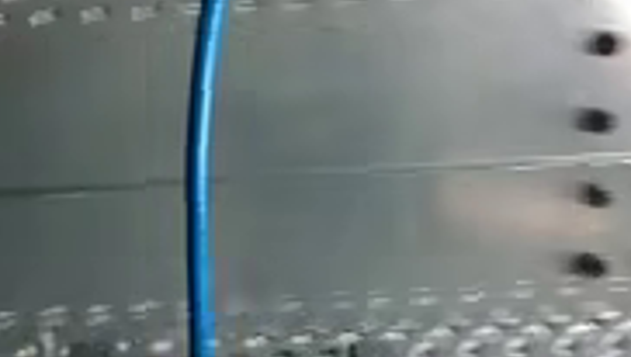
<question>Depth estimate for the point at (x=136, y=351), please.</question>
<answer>0.441 metres</answer>
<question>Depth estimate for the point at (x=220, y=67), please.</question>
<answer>0.418 metres</answer>
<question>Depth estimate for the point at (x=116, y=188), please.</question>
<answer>0.426 metres</answer>
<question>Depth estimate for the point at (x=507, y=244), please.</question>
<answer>0.441 metres</answer>
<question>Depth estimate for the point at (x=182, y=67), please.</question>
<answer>0.417 metres</answer>
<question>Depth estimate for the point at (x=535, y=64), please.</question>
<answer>0.426 metres</answer>
